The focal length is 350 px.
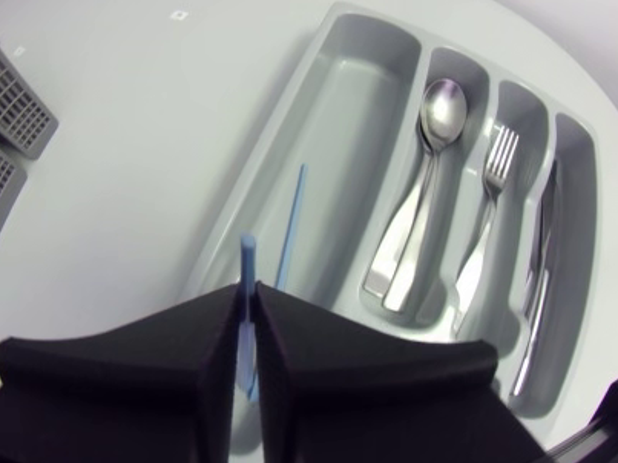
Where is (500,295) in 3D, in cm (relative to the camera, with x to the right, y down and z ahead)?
(14.8, 5.1, 23.6)

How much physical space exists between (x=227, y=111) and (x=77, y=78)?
18.0 centimetres

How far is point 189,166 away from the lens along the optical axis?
0.857 ft

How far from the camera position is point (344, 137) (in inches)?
10.90

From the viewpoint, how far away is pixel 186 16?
1.028 ft

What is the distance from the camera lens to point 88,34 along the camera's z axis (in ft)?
0.984

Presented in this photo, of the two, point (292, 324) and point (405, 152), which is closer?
point (292, 324)

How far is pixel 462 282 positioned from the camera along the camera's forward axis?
0.248 m

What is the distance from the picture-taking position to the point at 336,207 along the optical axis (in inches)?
10.17

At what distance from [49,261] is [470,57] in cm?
39.1

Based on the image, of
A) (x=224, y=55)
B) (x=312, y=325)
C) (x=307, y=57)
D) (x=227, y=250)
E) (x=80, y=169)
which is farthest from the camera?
(x=224, y=55)

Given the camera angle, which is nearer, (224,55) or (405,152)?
(405,152)

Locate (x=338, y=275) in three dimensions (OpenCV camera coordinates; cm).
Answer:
(1.9, 2.8, 22.0)

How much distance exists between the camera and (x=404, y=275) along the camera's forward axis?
0.247 m

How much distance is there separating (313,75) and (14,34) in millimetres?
446

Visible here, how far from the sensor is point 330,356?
53 mm

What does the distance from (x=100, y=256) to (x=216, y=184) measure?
4.28 inches

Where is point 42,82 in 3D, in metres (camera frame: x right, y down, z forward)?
(-0.292, -0.164, 0.277)

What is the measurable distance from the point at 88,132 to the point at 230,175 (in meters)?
0.147

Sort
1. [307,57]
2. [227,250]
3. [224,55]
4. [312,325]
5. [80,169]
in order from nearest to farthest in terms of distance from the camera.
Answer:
[312,325]
[227,250]
[307,57]
[80,169]
[224,55]

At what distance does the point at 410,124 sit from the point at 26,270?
12.72 inches

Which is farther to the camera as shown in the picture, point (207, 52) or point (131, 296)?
point (207, 52)

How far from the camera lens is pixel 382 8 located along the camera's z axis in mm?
337
